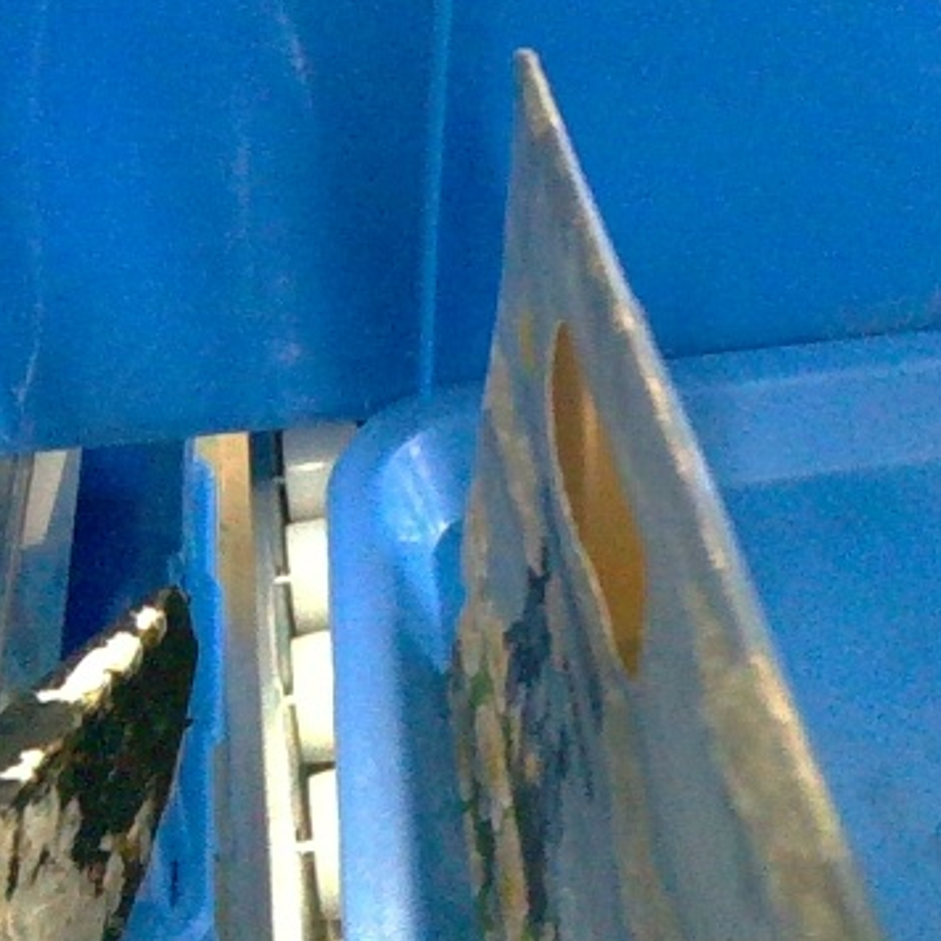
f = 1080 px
lateral offset of the deep blue plastic bin seen at (122, 22) from the gripper fingers? Answer in m. Roughly is fine. Tell me briefly.
=> Estimate: 0.09 m left.
If the hand keeps moving straight where it points, how far until the fingertips are level with the deep blue plastic bin seen at (122, 22)? Answer in m. Roughly is fine. Tell me briefly.
=> 0.12 m more.
